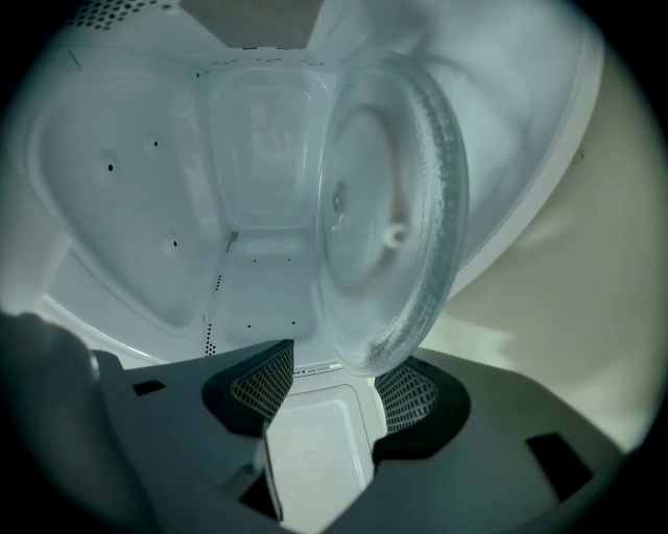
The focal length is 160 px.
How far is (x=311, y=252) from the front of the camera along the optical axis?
0.990 ft

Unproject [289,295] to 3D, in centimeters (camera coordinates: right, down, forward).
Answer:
(-7.3, 4.9, 24.6)

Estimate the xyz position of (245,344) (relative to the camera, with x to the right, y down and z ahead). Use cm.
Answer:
(-11.4, 10.1, 17.3)

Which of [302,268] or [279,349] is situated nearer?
[279,349]

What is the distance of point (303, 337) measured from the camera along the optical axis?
0.199 metres

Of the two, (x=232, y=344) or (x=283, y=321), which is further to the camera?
(x=283, y=321)

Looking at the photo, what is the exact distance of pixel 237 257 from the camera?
0.273 metres

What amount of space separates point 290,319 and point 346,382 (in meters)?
0.113

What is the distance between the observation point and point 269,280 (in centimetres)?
26.0

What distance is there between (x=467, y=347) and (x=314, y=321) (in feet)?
0.603

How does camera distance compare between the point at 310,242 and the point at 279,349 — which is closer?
the point at 279,349

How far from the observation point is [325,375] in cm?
17.4

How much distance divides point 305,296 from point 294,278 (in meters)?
0.041

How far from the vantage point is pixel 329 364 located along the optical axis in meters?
0.181

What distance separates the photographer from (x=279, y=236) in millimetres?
315

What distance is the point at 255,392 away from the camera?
0.054m

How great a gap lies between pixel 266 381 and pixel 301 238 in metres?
0.283
